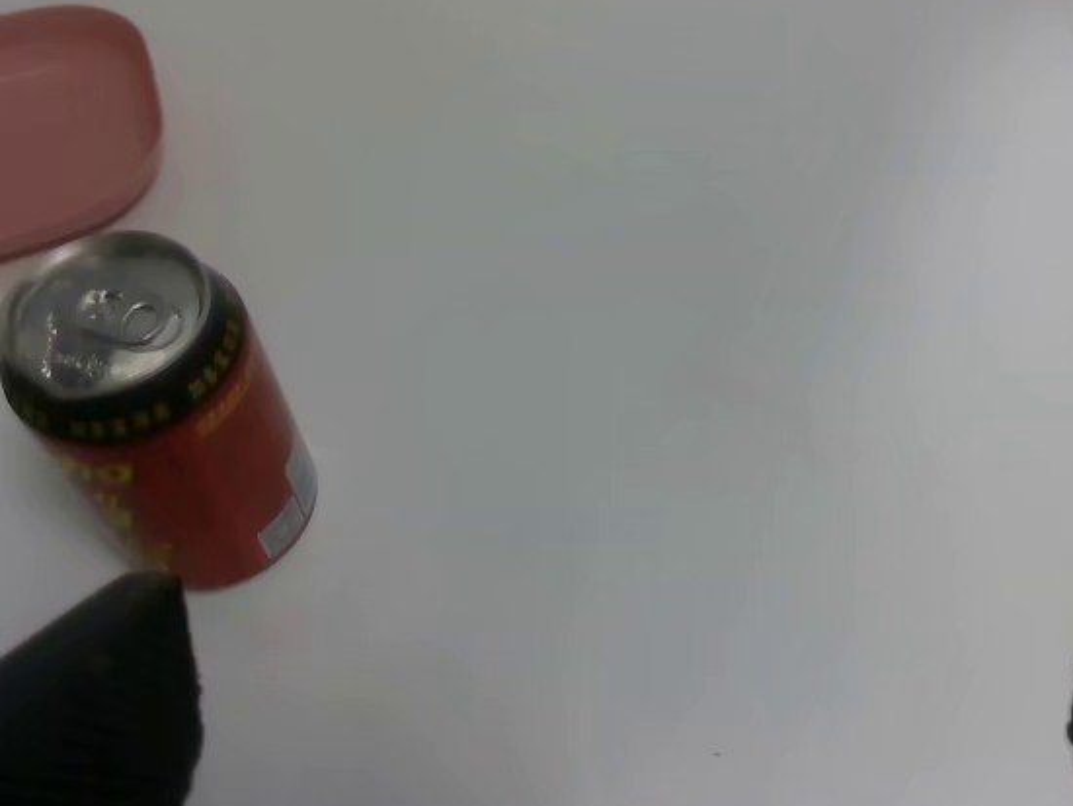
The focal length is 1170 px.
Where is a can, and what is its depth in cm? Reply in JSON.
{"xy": [157, 404], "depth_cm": 31.7}
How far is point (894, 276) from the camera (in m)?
0.469
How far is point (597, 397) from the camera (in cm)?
43.5
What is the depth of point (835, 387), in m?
0.437
